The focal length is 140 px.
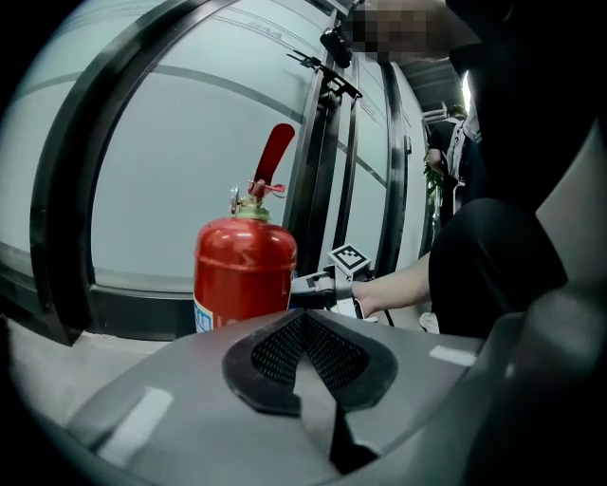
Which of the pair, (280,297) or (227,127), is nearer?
(280,297)

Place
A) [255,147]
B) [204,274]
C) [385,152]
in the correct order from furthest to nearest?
[385,152], [255,147], [204,274]

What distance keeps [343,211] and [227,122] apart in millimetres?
515

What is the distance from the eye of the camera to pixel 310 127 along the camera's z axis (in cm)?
41.2

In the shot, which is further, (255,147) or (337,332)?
(255,147)

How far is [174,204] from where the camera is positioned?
297 mm

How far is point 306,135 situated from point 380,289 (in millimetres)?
491

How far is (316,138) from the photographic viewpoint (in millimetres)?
511

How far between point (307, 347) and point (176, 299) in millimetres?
438

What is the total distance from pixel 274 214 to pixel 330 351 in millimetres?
439

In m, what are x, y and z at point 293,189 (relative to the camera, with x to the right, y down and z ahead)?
(-0.033, -0.162, 0.425)

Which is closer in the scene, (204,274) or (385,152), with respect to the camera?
(204,274)

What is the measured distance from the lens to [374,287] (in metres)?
0.24

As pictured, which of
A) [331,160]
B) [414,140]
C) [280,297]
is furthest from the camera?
[414,140]

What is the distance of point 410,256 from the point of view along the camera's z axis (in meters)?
1.37

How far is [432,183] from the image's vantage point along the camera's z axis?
1.42 meters

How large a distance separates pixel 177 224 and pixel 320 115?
680mm

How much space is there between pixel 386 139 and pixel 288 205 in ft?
3.55

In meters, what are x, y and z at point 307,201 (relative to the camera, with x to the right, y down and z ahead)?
(0.013, -0.153, 0.531)

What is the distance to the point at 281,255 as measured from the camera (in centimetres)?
14.7

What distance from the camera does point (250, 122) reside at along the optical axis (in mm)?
371

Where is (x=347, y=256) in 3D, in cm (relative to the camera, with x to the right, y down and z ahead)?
(8.6, 2.9, 27.6)

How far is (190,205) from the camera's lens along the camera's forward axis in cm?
32.2
